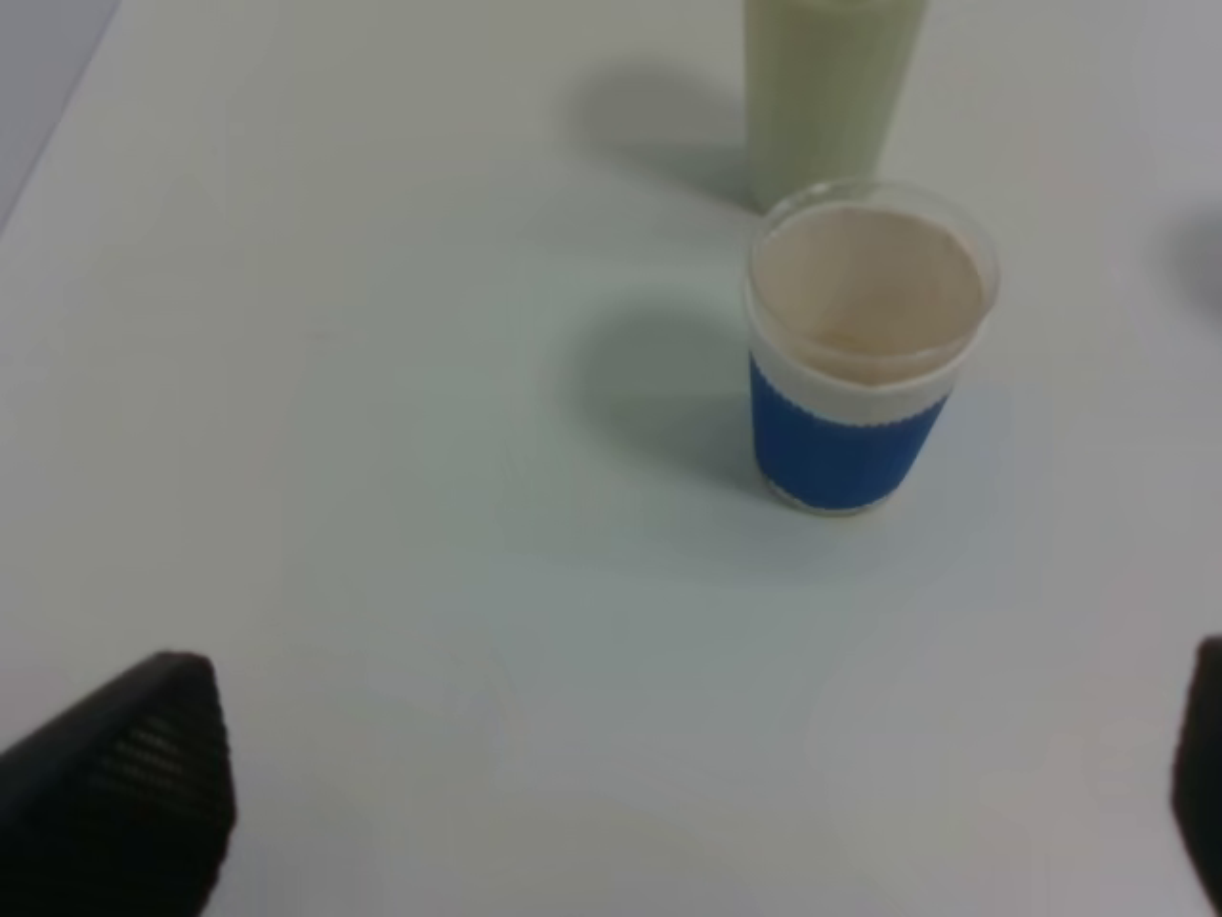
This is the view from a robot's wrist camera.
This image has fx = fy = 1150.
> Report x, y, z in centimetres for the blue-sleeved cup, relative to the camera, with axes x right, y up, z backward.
[8.1, 6.2, -37.8]
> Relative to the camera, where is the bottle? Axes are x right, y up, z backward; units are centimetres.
[7.2, 14.3, -41.1]
